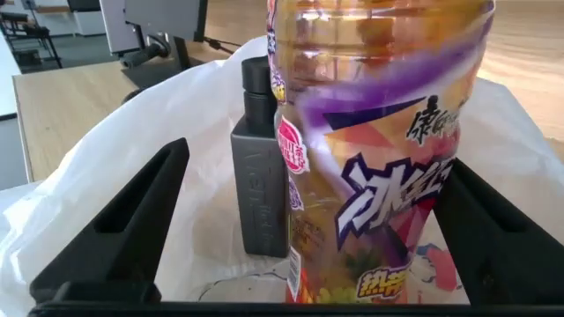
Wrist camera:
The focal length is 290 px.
The range from the camera to pixel column 65, row 232 is 0.166 m.
Measured from the camera, the closer of pixel column 533, row 18 and pixel column 139, row 154 is pixel column 139, row 154.
Straight-line distance, pixel column 139, row 154 to pixel column 65, row 232: 0.061 m.
